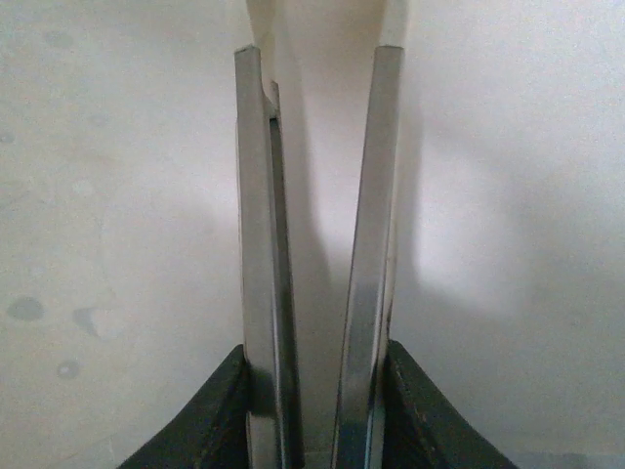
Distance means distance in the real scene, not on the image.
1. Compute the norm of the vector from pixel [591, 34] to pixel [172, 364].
15.5 centimeters
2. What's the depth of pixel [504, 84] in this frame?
11.3 centimeters
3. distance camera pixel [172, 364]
10.5 centimeters
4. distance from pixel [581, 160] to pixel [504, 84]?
3.1 centimeters
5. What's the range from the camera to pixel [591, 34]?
11.3 centimeters
